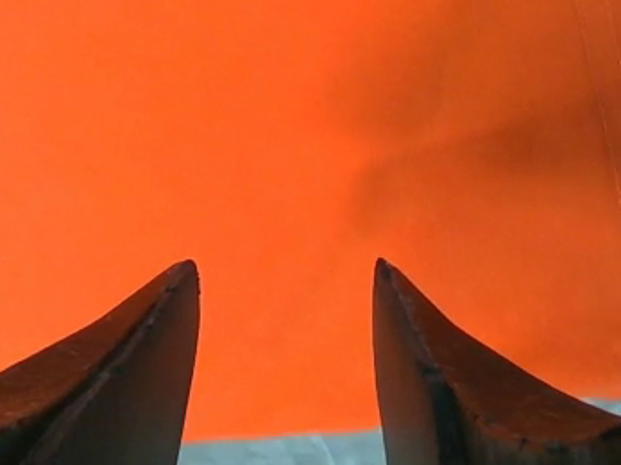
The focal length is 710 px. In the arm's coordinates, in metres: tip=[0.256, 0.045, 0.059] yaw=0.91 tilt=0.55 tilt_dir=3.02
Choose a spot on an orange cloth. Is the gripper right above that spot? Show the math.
Orange cloth: pixel (283, 27)
Going straight down, the gripper lands at: (344, 191)
Error right in the image ≈ -0.017 m
Error up in the image ≈ 0.044 m
Image right, in the arm's axes = (cos(yaw), sin(yaw)) = (cos(0.91), sin(0.91)) = (0.614, 0.790)
Image up, in the arm's axes = (-sin(yaw), cos(yaw)) = (-0.790, 0.614)
Move = error right × image right + error up × image up = -0.017 × (0.614, 0.790) + 0.044 × (-0.790, 0.614) = (-0.045, 0.014) m
New position = tip + move = (0.256, 0.045) + (-0.045, 0.014) = (0.211, 0.059) m
Distance to move = √((-0.045)² + 0.014²) = 0.047 m
Lined up (within 0.02 m)? 0.047 ≥ 0.02, so no
